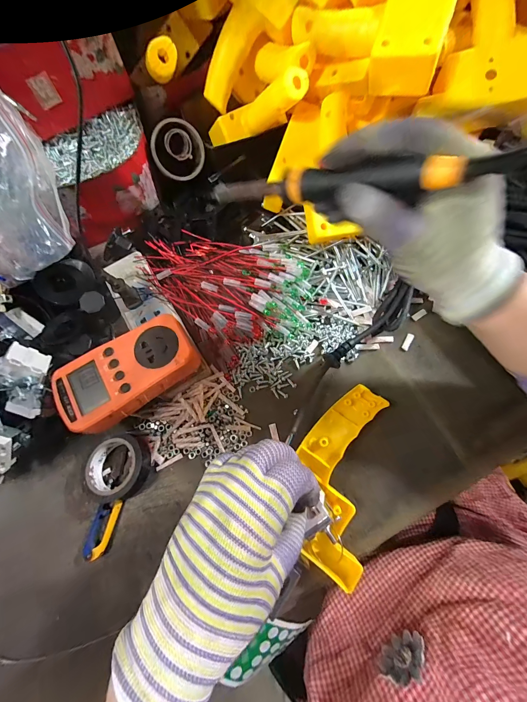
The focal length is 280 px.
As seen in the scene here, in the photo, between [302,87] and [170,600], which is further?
[302,87]

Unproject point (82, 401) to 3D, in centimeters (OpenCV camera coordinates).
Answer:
(-16.2, 4.6, 25.1)

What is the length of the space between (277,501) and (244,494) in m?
0.02

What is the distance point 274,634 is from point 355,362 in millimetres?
266

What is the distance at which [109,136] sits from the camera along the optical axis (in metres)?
0.36

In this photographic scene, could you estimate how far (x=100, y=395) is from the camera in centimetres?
25.2

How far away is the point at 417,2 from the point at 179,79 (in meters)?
0.29

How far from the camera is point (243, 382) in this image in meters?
0.31

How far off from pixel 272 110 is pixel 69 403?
1.265 feet

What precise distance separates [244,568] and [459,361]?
0.29 meters

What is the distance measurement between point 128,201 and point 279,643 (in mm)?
508

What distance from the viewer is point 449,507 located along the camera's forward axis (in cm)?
33.4

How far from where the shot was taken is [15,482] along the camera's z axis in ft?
0.94

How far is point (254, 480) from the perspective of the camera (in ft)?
0.57

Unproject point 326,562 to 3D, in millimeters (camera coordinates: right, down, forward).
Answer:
(55, 185, 245)

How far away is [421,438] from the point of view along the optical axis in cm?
28.6

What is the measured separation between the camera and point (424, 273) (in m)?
0.19

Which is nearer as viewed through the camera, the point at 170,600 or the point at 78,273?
the point at 170,600

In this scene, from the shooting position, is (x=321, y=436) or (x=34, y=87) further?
(x=34, y=87)

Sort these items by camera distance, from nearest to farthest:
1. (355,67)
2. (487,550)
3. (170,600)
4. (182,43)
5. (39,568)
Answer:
1. (170,600)
2. (487,550)
3. (39,568)
4. (355,67)
5. (182,43)

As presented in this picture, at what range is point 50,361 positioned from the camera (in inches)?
11.78

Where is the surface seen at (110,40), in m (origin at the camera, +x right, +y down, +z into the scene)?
(-0.171, -0.349, 0.314)

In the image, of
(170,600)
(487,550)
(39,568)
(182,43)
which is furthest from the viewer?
(182,43)
